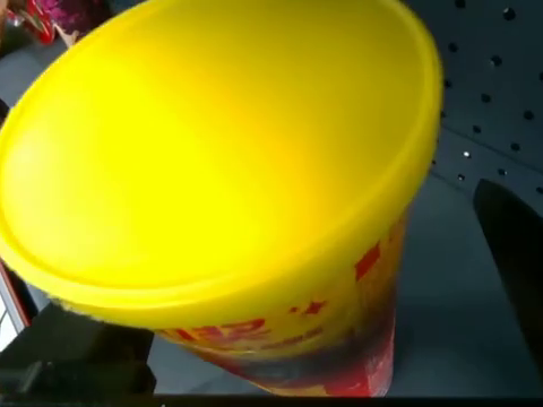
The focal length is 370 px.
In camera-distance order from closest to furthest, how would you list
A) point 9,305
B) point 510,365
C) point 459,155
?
1. point 510,365
2. point 459,155
3. point 9,305

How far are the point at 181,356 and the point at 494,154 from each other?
23.6 cm

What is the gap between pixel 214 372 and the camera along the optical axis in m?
0.233

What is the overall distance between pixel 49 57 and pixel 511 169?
1.954ft

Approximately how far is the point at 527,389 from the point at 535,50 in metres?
0.172

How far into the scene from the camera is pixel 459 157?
24.5 cm

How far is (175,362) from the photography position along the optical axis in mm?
242

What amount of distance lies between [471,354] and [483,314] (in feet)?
0.083

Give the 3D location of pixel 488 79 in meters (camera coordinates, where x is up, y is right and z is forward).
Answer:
(0.068, 0.119, 0.194)

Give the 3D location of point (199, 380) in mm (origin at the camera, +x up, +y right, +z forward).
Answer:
(-109, -44, 232)

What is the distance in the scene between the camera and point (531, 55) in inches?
6.64

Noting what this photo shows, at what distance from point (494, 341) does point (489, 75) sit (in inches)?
5.85

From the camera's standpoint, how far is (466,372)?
0.636ft

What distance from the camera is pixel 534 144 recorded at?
7.71 inches

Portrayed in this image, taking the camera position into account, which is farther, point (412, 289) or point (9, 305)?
point (9, 305)

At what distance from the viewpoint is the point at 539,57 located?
0.544 ft

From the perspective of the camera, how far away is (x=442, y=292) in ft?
0.728

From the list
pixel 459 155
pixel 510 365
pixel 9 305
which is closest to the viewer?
pixel 510 365

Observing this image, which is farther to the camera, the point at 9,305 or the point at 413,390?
the point at 9,305

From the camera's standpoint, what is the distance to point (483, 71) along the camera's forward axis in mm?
193

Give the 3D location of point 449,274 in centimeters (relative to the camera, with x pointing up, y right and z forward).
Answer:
(-4.5, 11.3, 22.8)

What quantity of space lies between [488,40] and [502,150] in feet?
0.227
